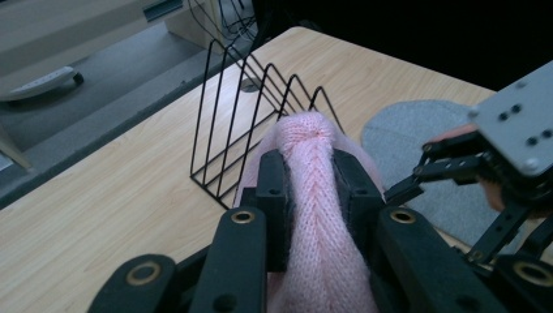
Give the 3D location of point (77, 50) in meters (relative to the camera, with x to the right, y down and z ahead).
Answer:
(-0.838, -0.447, 1.179)

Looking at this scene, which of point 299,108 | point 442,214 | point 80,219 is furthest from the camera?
point 299,108

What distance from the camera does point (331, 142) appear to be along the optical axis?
107 millimetres

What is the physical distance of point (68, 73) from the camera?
1.54m

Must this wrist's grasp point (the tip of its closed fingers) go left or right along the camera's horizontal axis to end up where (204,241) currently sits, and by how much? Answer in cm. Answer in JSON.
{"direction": "left", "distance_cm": 10.1}

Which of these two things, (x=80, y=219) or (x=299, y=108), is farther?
(x=299, y=108)

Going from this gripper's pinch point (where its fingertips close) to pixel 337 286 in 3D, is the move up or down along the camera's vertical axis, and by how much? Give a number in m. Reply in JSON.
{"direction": "down", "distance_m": 0.026}

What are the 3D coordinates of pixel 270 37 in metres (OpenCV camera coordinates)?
(-0.036, -0.666, 1.576)

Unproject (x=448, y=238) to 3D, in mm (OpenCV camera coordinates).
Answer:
(206, 98, 339)

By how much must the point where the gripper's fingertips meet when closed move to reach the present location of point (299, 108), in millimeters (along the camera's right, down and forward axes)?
(30, -92, 394)

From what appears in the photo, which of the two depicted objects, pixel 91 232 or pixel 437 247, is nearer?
pixel 437 247

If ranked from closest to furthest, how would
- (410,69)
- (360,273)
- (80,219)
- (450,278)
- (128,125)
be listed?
(450,278)
(360,273)
(80,219)
(410,69)
(128,125)

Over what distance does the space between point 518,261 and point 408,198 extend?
0.697 ft

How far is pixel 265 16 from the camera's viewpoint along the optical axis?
4.788 feet

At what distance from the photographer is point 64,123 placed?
1408 millimetres

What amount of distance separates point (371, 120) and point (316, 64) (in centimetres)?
19.6

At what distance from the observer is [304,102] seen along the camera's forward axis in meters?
0.52

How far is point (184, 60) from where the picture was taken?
171.5 cm

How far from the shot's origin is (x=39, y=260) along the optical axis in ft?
1.16

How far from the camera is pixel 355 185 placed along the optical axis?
82 millimetres

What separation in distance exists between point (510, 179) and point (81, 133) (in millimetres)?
1608

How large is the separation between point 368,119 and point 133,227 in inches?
15.45

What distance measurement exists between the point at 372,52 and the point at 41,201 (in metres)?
0.65

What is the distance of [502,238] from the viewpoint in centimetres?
19.5

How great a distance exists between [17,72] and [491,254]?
4.861ft

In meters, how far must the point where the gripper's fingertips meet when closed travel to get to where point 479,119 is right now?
0.14
